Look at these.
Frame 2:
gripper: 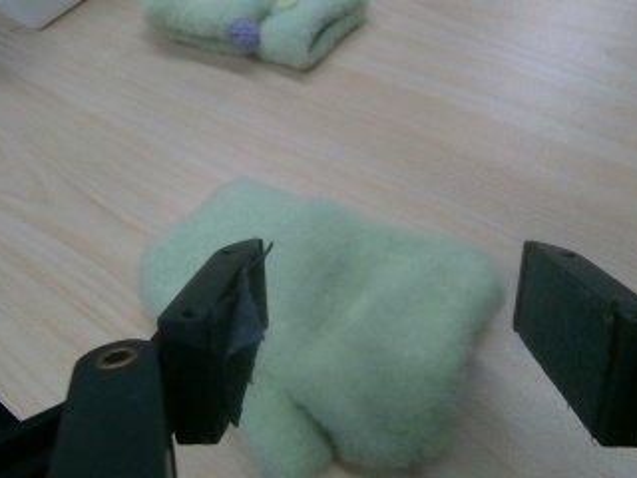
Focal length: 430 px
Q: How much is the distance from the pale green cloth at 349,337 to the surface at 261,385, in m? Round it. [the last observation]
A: 0.03 meters
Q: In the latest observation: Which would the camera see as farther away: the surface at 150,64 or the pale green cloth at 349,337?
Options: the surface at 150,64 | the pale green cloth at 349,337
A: the surface at 150,64
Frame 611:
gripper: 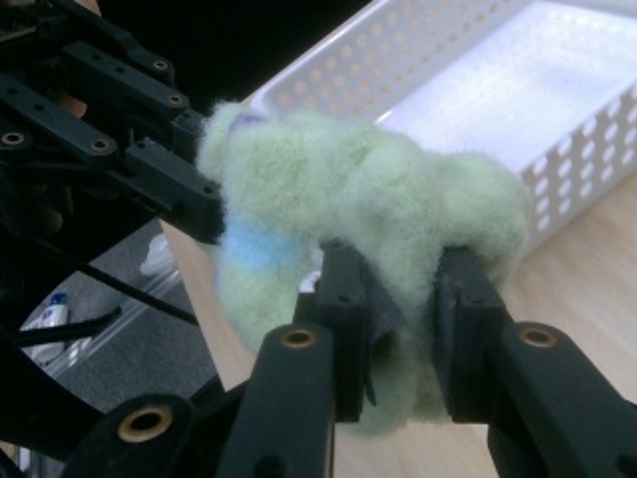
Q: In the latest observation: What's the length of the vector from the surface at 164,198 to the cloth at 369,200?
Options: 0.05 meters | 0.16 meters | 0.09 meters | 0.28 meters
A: 0.09 meters
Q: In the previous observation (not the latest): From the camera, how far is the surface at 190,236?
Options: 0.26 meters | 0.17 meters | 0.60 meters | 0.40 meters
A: 0.17 meters
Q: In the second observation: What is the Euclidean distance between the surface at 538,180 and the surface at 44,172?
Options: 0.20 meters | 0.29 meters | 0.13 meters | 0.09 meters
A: 0.20 meters
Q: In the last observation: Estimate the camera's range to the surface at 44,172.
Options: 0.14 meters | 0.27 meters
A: 0.14 meters
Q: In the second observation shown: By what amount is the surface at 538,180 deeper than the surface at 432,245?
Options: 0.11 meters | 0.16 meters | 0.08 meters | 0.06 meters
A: 0.11 meters
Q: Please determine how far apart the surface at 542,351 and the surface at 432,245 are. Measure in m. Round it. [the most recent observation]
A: 0.03 meters
